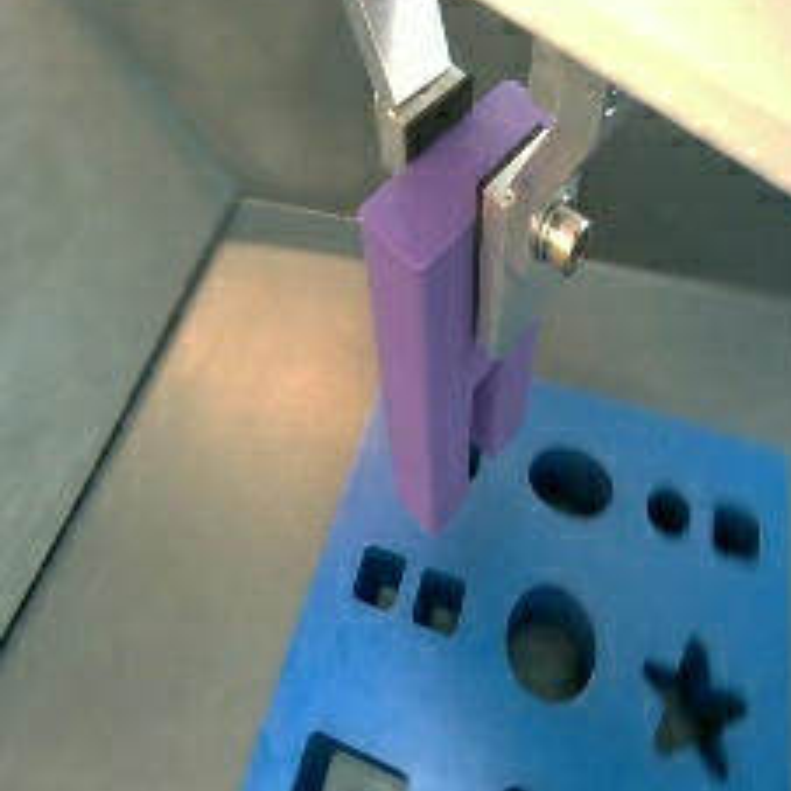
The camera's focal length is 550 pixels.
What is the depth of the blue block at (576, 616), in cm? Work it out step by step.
True size ≈ 23.6 cm
Opposite edges: (302, 616), (789, 616)
Size in pixels = 789 - 302 = 487 px
Depth = focal length · true size / size in pixels = 550 · 23.6 / 487 = 26.7 cm
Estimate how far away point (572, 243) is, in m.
0.109
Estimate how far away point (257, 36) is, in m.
0.400
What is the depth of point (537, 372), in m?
0.386
